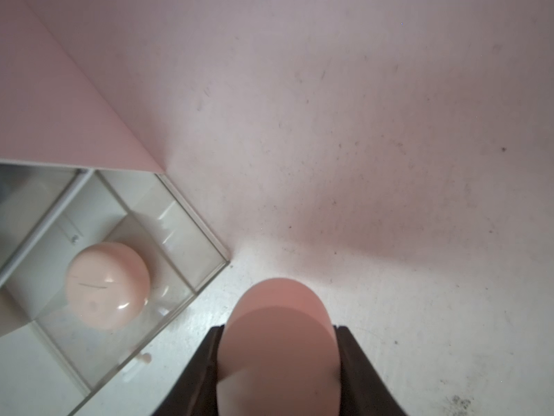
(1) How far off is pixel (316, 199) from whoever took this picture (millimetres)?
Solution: 136
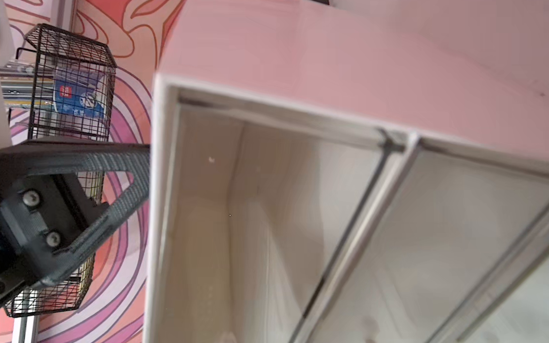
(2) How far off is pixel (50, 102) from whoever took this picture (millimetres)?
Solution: 432
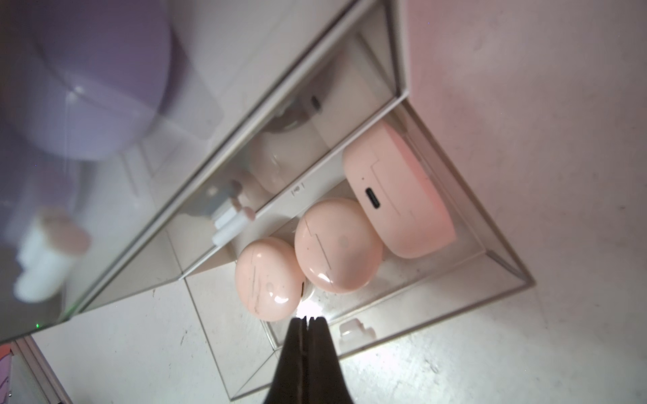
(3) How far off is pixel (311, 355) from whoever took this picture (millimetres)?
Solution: 72
